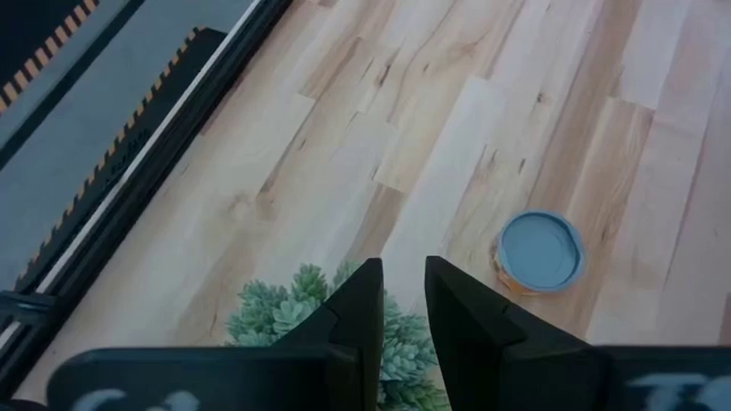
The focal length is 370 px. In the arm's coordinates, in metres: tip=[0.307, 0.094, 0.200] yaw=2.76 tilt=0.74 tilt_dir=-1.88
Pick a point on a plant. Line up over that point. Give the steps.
Plant: at (275, 307)
Where the gripper would land: (400, 315)
Gap right in the picture ≈ -0.069 m
Gap up in the picture ≈ 0.003 m
Picture right, in the arm's axes = (cos(yaw), sin(yaw)) = (cos(2.76), sin(2.76)) = (-0.928, 0.372)
Picture up, in the arm's axes = (-sin(yaw), cos(yaw)) = (-0.372, -0.928)
Move = gap right × picture right + gap up × picture up = -0.069 × (-0.928, 0.372) + 0.003 × (-0.372, -0.928) = (0.063, -0.028) m
Target = tip + move = (0.307, 0.094) + (0.063, -0.028) = (0.370, 0.066) m
Distance to move = √(0.063² + (-0.028)²) = 0.069 m
Lined up before the move (within 0.02 m)? 0.069 ≥ 0.02, so no
